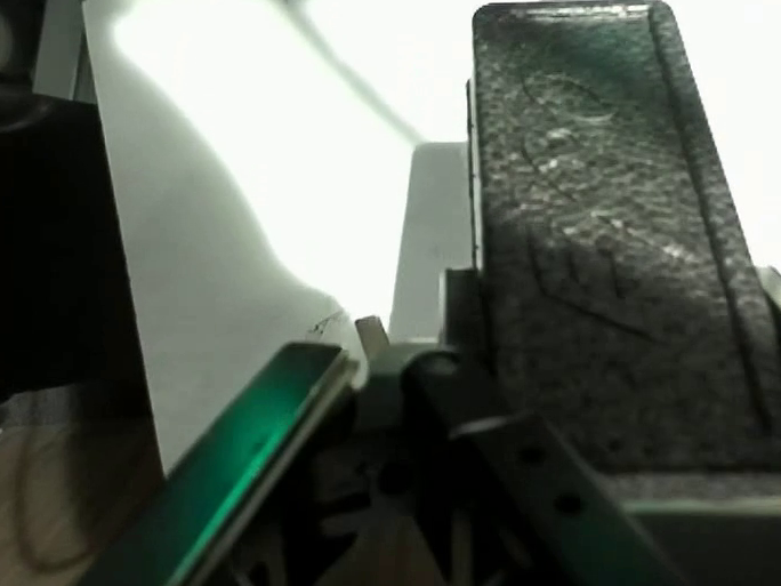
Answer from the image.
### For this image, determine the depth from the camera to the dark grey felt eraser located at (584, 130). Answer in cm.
16.6

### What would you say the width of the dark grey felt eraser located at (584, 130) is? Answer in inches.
1.9

